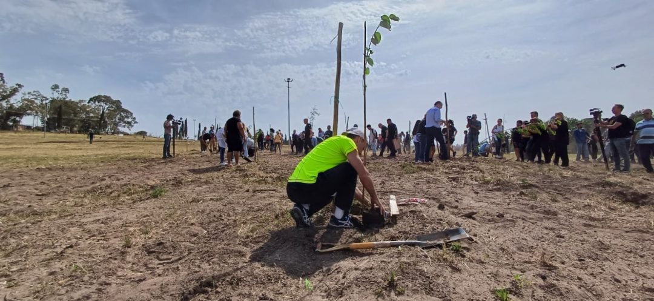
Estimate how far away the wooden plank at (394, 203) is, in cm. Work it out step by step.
Opposite edges: (392, 194), (394, 215)
Real span ≈ 22.9 cm
Apparent span = sqrt((394 - 392)^2 + (215 - 194)^2) = 21 px
Focal length ≈ 360 px
Distance from the camera = focal length * real span / apparent span = 360 * 22.9 / 21 = 392.6 cm
